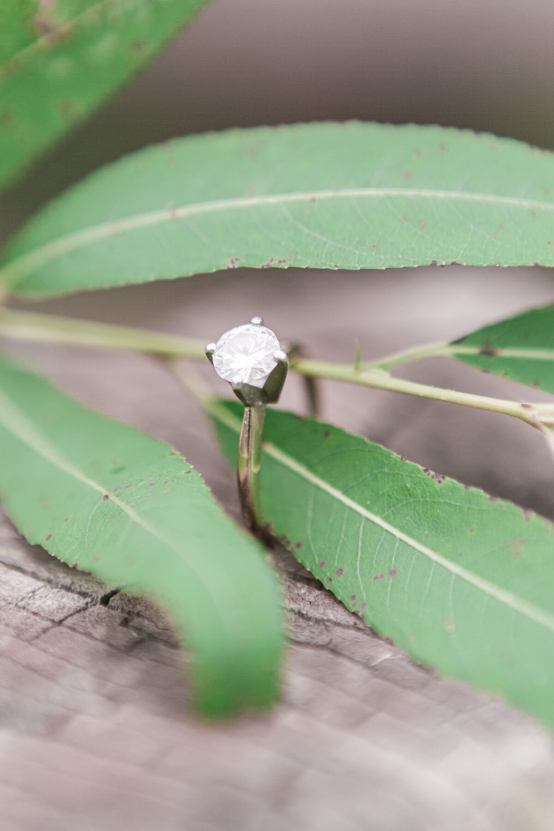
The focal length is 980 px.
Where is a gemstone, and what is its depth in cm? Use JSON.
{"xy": [246, 354], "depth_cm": 10.0}
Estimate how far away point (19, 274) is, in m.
0.135
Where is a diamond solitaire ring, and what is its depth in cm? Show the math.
Pixel: (254, 390)
Opposite edges: (252, 317), (252, 530)
Size in the image = 530 - 317 = 213 px
True size ≈ 2.2 cm
Depth = focal length · true size / size in the image = 980 · 2.2 / 213 = 10.1 cm
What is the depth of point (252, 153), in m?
0.125
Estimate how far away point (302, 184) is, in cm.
11.9
